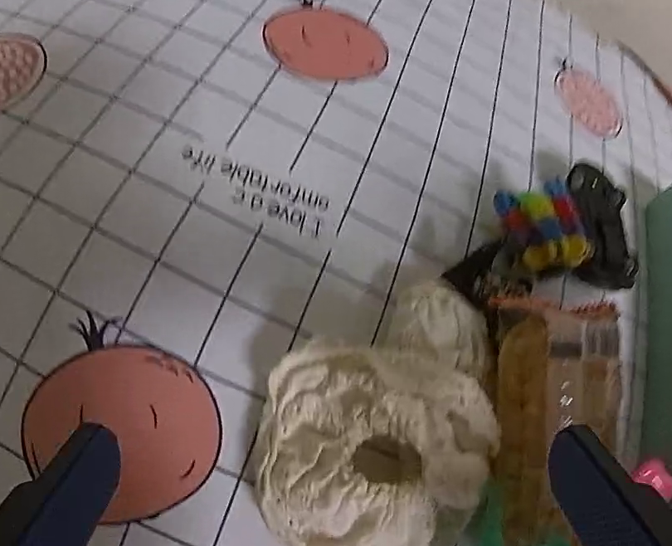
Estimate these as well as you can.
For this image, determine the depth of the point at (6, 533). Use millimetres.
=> 61 millimetres
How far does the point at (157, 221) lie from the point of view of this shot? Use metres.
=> 0.188 metres
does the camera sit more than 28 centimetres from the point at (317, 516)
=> No
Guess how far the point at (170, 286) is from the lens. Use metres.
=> 0.180 metres
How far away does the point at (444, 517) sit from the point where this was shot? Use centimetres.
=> 15.4 centimetres
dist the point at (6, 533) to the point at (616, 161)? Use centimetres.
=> 36.2 centimetres
